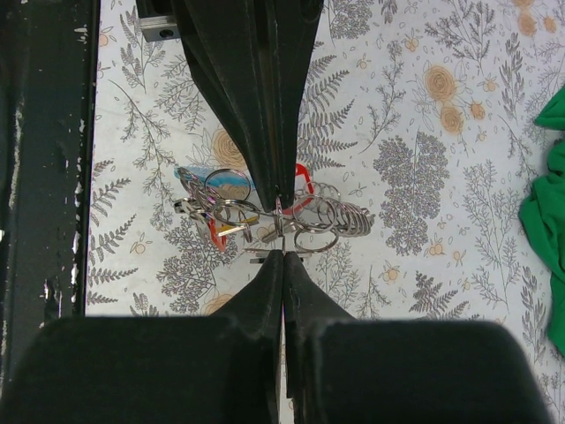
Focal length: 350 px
Input: Are the camera and point (159, 27) less than 0.3m apart?
Output: Yep.
Input: Tell me the distance between the camera and point (64, 27). No need to be exact.
Output: 0.27m.
Input: Say which is more distant from the camera: point (116, 268) or point (499, 62).
Output: Point (499, 62).
Input: So how far away from us is point (464, 137) in this picture? No need to be exact.
Output: 0.37m.
Input: How far apart, point to point, are point (159, 27) and point (464, 137)? No need to be exact.
Output: 0.34m.
Input: I'd like to know the distance between point (141, 199) and point (525, 228). No need to be exact.
Output: 0.40m.
Input: Not the pixel distance, the real one: how far is point (64, 27) from point (499, 62)? No need to be exact.
Output: 0.44m.
